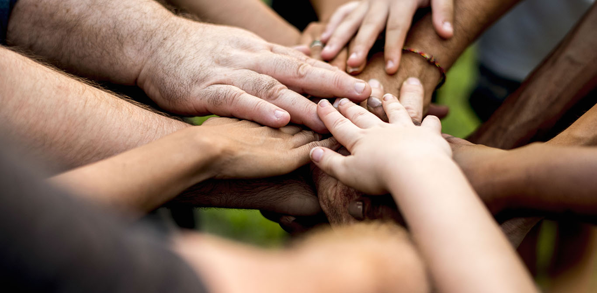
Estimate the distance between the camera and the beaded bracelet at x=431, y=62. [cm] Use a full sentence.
The camera depth at the beaded bracelet at x=431, y=62 is 52.1 centimetres.
